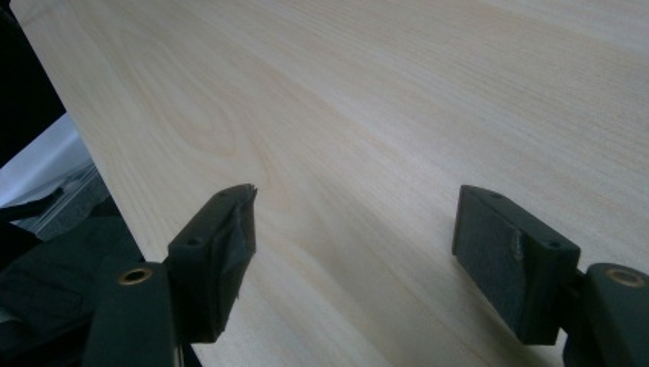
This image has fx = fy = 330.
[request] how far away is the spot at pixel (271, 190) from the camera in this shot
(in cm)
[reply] About 14.9 cm
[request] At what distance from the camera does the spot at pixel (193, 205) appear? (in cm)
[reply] About 16.0 cm
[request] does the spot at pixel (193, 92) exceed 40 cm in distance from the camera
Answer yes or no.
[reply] No
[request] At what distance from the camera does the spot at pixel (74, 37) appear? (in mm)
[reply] About 271 mm
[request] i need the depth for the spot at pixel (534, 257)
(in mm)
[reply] About 66 mm
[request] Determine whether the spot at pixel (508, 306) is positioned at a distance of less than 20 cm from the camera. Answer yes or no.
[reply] Yes
